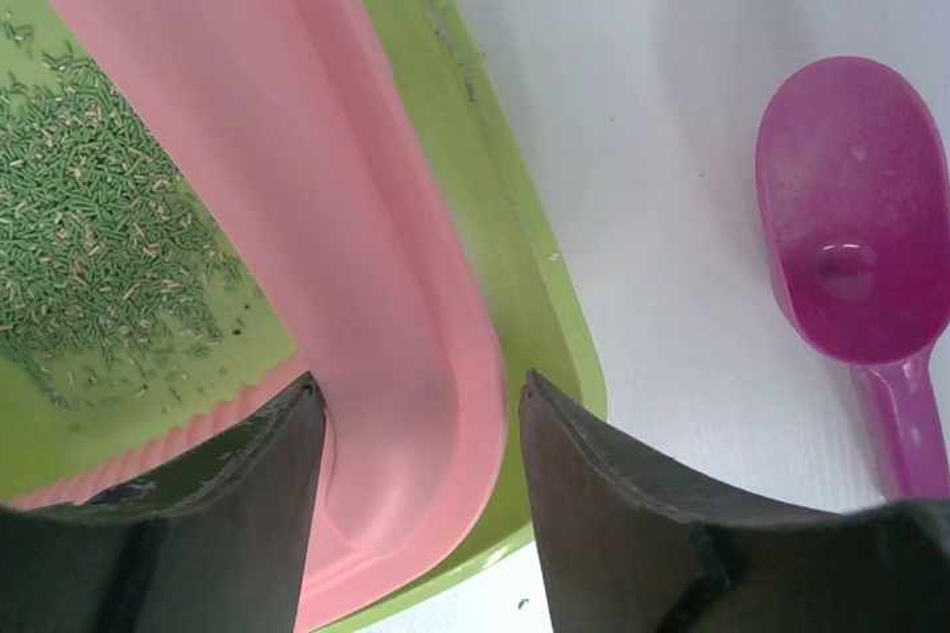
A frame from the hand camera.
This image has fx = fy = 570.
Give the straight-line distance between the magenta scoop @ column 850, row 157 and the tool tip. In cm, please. 18.6 centimeters
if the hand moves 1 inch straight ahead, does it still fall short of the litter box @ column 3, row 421 Yes
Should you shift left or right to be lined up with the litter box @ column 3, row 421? Left
